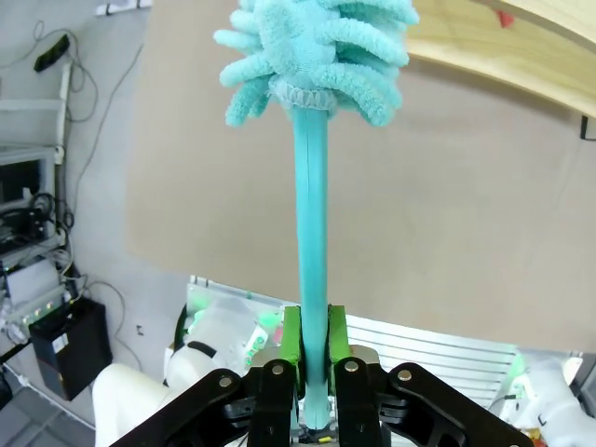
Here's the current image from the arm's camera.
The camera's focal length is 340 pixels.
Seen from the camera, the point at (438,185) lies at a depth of 19.4 inches.
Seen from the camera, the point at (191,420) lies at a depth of 3.3 inches.
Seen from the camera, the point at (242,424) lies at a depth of 4.0 inches.
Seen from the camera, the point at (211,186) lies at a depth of 22.1 inches.
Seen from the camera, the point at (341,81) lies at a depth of 3.6 inches.
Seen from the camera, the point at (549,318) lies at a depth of 20.0 inches.
